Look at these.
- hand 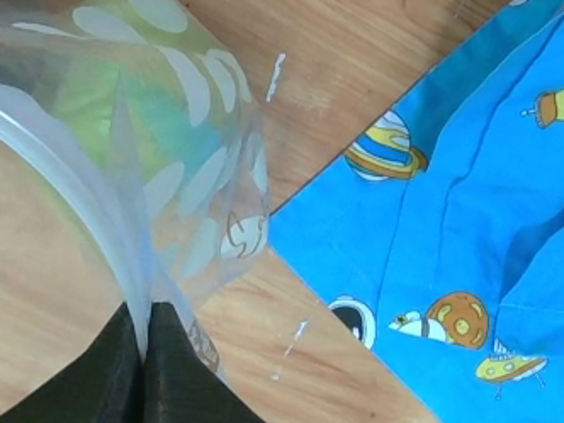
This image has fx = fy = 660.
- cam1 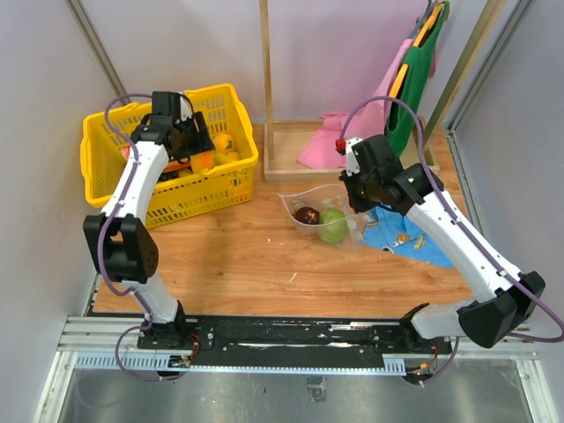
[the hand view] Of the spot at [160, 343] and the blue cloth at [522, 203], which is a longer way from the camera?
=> blue cloth at [522, 203]
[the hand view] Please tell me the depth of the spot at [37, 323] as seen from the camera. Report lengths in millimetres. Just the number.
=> 360
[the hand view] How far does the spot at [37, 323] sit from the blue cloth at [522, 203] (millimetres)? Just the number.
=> 271
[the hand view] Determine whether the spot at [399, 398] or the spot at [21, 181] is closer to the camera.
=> spot at [21, 181]
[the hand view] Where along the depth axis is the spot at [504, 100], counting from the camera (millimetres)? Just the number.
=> 333
